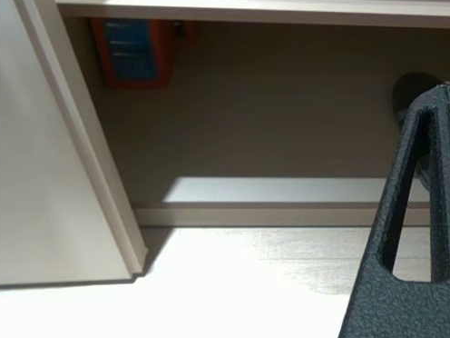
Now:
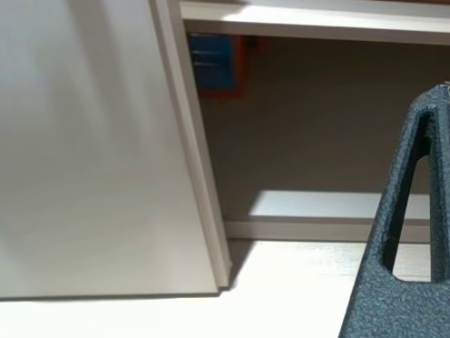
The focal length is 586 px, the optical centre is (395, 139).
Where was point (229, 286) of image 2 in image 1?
[144, 272]
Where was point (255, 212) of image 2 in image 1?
[170, 198]
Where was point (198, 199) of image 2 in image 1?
[94, 184]
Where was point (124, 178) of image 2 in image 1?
[15, 164]
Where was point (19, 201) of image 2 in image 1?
out of view
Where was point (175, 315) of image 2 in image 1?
[87, 303]
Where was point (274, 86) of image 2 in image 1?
[199, 76]
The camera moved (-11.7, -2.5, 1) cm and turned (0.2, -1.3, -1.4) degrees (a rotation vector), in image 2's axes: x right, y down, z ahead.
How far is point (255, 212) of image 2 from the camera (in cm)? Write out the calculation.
Match in image 1: (170, 198)
Lens distortion: small
Without the rotation = (170, 198) rotated by (-0.2, 1.3, 1.4) degrees = (184, 194)
Shift in x = 184 - 255 = -71 px
Pixels from centre = 184 - 395 = -211 px
Depth = (focal length * move right - pixels from centre * move ahead) / shift = (586 * (-11.7) - (-211) * 1) / (-71) = (-6856.2 - (-211)) / (-71) = -6645.2 / (-71) = 93.6 cm
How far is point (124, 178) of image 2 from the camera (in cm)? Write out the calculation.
Match in image 1: (15, 164)
Lens distortion: too large to triangulate
Depth by eye ~ 68.5 cm
